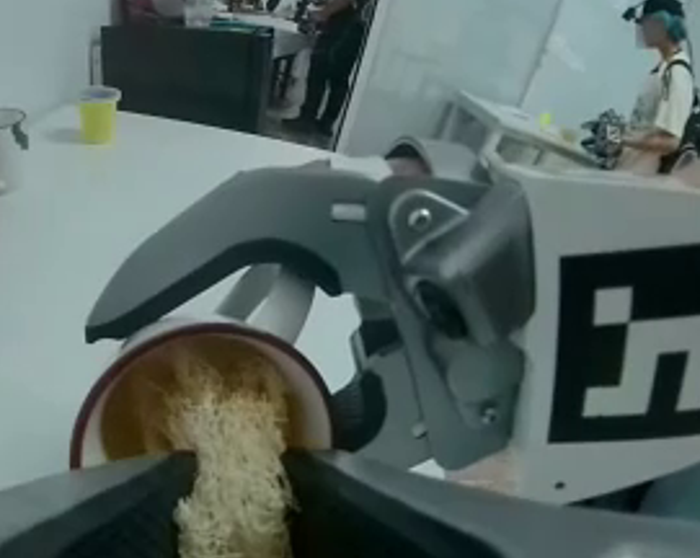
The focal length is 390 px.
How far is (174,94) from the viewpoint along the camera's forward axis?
0.77m

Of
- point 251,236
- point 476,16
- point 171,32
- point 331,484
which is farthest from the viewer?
point 476,16

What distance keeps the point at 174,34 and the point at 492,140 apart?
174.7cm

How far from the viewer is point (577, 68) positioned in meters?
2.47

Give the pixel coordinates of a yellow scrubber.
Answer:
(236, 450)

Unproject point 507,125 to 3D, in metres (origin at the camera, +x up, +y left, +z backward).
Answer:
(0.767, -0.830, -1.963)

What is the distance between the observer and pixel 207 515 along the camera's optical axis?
8.3 cm

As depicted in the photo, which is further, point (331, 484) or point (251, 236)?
point (251, 236)

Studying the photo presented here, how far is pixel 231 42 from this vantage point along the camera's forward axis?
73.8 centimetres

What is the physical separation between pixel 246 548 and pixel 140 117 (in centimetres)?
76.9

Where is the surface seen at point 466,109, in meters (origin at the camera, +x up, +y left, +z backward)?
(1.012, -0.740, -2.336)

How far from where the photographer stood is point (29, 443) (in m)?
0.20

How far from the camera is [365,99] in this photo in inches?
94.91

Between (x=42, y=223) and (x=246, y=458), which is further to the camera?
(x=42, y=223)

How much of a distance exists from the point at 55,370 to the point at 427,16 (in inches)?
101.98

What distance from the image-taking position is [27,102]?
1.594ft

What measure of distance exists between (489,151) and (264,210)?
219.6 centimetres

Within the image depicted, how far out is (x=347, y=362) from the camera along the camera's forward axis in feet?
1.18
